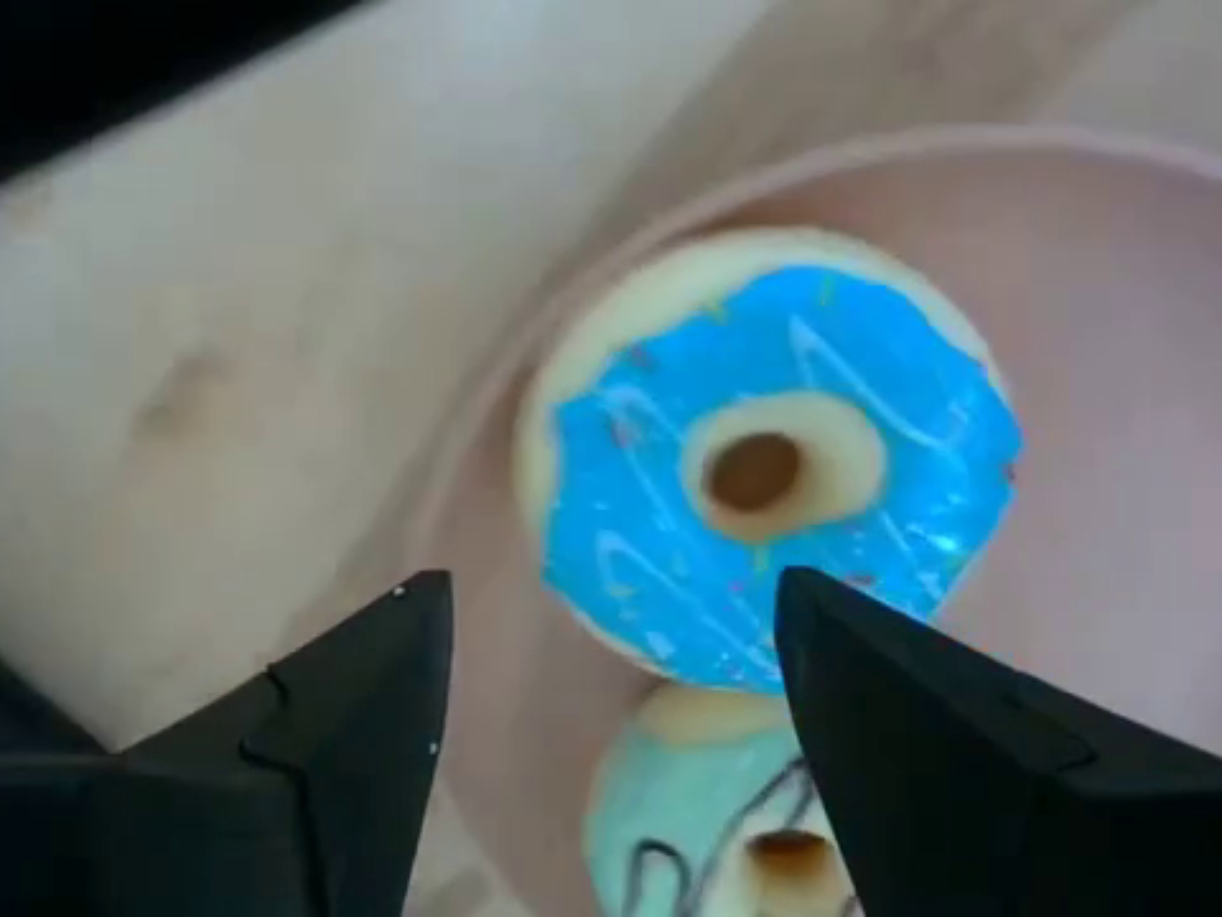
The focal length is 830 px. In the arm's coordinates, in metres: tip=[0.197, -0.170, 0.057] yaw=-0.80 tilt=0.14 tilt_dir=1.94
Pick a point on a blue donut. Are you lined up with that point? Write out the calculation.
Blue donut: pixel (770, 472)
Where the gripper would land: (629, 537)
Gap right in the image ≈ 0.022 m
Gap up in the image ≈ 0.010 m
Image right, in the arm's axes = (cos(yaw), sin(yaw)) = (cos(-0.80), sin(-0.80)) = (0.697, -0.717)
Image up, in the arm's axes = (-sin(yaw), cos(yaw)) = (0.717, 0.697)
Move = gap right × image right + gap up × image up = 0.022 × (0.697, -0.717) + 0.010 × (0.717, 0.697) = (0.023, -0.009) m
Target = tip + move = (0.197, -0.170) + (0.023, -0.009) = (0.220, -0.179) m
Length of the move = √(0.023² + (-0.009)²) = 0.025 m
Lined up (within 0.02 m)? 0.025 ≥ 0.02, so no
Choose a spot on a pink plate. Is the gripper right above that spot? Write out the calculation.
Pink plate: pixel (1151, 383)
Where the gripper would land: (629, 537)
Gap right in the image ≈ 0.090 m
Gap up in the image ≈ 0.023 m
Image right, in the arm's axes = (cos(yaw), sin(yaw)) = (cos(-0.80), sin(-0.80)) = (0.697, -0.717)
Image up, in the arm's axes = (-sin(yaw), cos(yaw)) = (0.717, 0.697)
Move = gap right × image right + gap up × image up = 0.090 × (0.697, -0.717) + 0.023 × (0.717, 0.697) = (0.079, -0.048) m
Target = tip + move = (0.197, -0.170) + (0.079, -0.048) = (0.276, -0.218) m
Length of the move = √(0.079² + (-0.048)²) = 0.092 m
Lined up (within 0.02 m)? 0.092 ≥ 0.02, so no
